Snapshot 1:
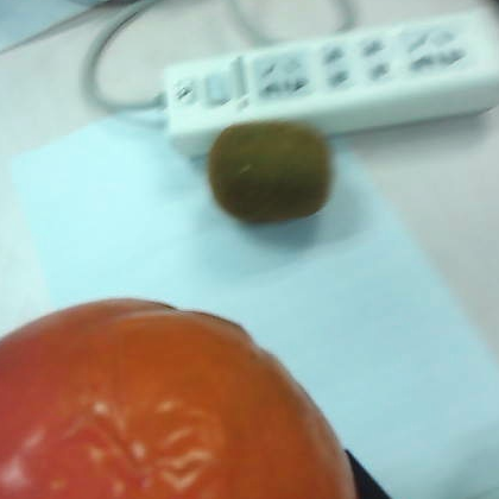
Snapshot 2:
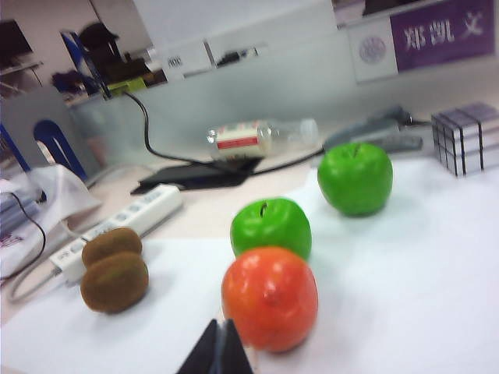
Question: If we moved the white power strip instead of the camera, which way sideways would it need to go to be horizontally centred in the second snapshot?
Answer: right

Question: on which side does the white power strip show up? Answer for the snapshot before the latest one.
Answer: right

